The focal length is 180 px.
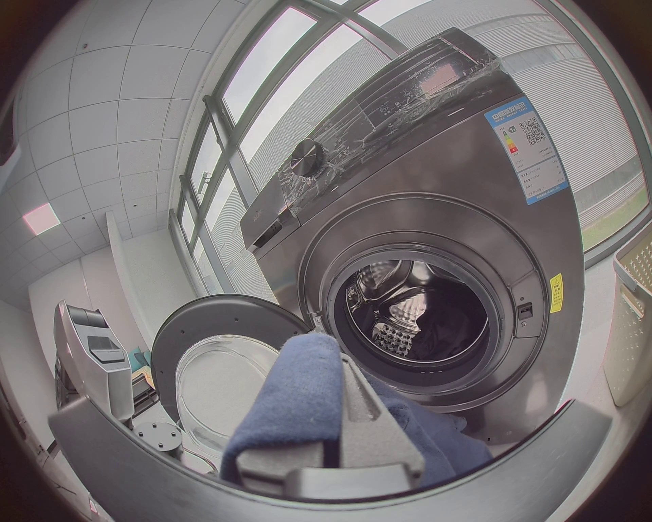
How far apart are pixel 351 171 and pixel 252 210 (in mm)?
263

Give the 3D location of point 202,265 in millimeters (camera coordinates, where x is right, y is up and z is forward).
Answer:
(-2367, -93, 2965)

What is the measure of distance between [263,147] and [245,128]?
0.342m

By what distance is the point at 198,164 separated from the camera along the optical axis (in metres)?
1.977

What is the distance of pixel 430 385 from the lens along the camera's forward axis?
0.276 metres

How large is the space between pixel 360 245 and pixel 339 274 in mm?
67

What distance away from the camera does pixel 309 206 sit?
0.282 metres

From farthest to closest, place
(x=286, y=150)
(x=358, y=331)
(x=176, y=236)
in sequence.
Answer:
(x=176, y=236)
(x=286, y=150)
(x=358, y=331)

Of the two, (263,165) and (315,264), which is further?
(263,165)

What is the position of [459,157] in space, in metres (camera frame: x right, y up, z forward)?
(0.147, 0.114, 0.147)

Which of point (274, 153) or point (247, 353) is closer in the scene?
point (247, 353)

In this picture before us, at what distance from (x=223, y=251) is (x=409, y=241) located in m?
2.567

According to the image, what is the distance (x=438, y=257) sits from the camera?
0.204m

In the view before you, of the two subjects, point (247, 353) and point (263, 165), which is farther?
point (263, 165)

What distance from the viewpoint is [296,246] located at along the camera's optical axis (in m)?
0.338

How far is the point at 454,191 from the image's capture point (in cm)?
16.5

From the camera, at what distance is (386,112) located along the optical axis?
16.6cm

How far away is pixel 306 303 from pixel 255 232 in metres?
0.202

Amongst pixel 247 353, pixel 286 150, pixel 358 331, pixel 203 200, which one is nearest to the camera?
pixel 247 353

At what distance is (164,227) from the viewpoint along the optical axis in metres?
3.045

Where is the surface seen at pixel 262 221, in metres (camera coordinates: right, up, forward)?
(-0.138, 0.086, 0.364)

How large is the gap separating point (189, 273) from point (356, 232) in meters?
3.898

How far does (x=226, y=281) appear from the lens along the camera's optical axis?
2.432 metres
